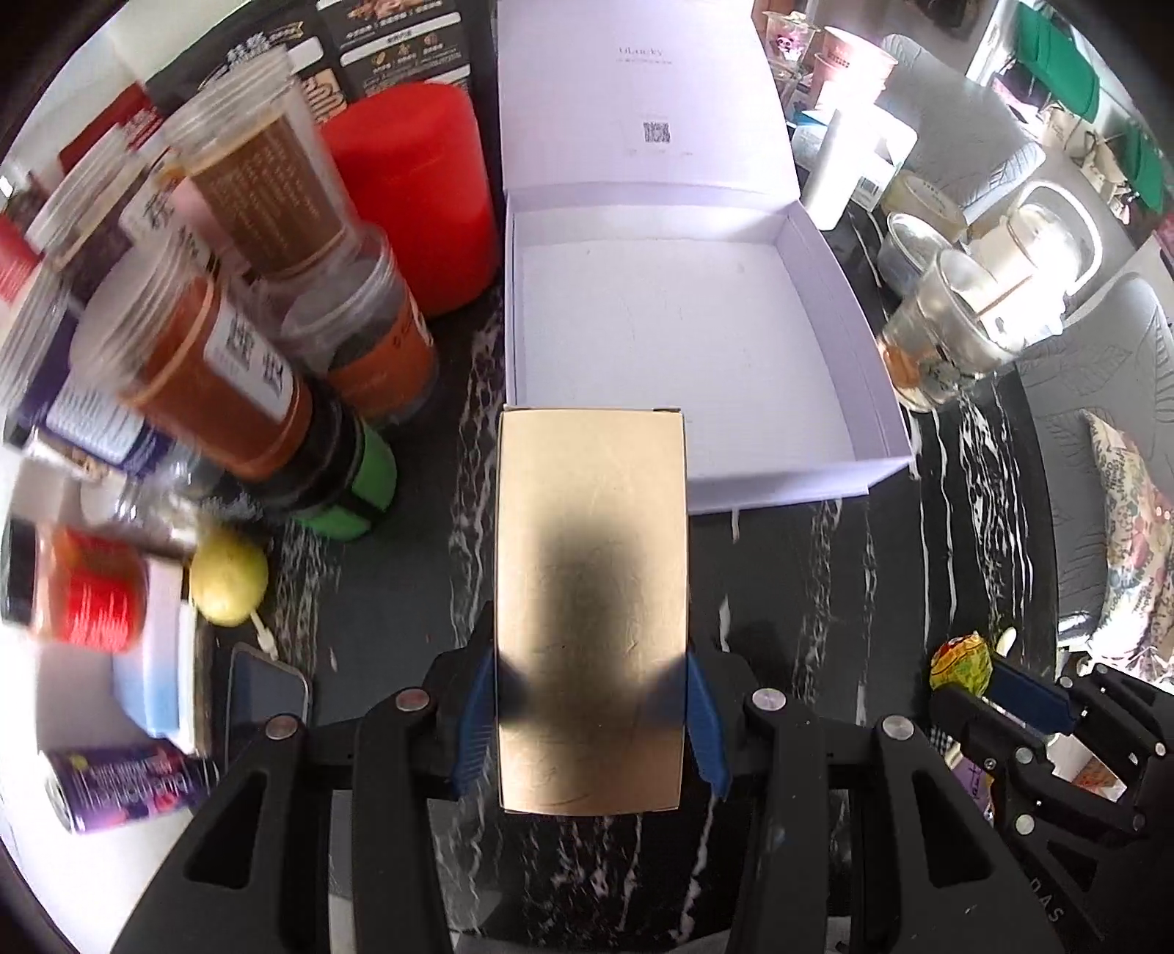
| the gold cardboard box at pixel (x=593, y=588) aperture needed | 1.8 inches. |
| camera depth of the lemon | 7.9 inches. |
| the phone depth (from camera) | 8.5 inches. |
